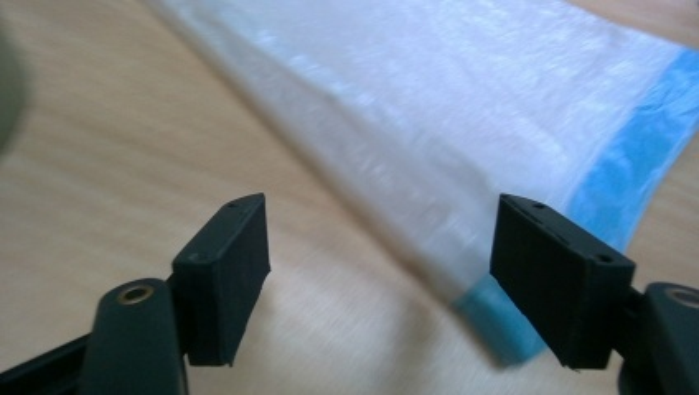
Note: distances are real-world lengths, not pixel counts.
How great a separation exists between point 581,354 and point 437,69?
164mm

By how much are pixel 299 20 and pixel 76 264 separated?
0.162 metres

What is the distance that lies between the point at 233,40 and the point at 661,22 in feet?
1.064

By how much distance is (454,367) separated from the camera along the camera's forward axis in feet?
0.380

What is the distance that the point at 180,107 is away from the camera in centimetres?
15.5

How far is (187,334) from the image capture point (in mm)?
68

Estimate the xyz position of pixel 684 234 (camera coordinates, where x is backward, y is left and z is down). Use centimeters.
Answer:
(-16.3, -15.4, 1.7)

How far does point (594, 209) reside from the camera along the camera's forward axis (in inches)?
6.20

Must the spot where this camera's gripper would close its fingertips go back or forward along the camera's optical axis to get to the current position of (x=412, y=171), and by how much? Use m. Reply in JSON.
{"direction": "forward", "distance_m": 0.042}

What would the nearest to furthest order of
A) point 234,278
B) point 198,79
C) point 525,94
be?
1. point 234,278
2. point 198,79
3. point 525,94

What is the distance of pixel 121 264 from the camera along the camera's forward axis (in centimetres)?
11.6

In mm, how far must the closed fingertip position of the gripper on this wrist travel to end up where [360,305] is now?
32

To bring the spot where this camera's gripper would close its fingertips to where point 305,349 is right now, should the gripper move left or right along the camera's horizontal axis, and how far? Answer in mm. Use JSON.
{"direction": "left", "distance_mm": 22}

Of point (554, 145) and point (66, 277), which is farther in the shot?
point (554, 145)

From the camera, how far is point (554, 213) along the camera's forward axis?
0.281 ft

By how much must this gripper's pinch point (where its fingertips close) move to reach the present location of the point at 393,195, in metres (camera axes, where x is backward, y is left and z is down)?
(-0.033, -0.009, -0.007)

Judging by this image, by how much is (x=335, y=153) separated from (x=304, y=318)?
70mm

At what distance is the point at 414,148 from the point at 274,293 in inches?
3.48

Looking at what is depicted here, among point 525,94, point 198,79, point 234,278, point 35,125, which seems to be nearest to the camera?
point 234,278

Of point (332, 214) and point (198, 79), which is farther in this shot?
point (198, 79)

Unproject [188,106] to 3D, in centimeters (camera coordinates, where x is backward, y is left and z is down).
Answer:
(-15.6, 7.0, -4.0)

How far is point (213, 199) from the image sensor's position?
134 millimetres

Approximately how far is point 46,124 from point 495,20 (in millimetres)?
255

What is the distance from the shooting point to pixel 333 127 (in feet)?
0.536

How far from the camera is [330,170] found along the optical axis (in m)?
0.150

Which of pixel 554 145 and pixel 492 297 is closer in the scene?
pixel 492 297

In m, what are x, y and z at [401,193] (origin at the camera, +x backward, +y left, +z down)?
(-0.147, -0.022, -0.001)
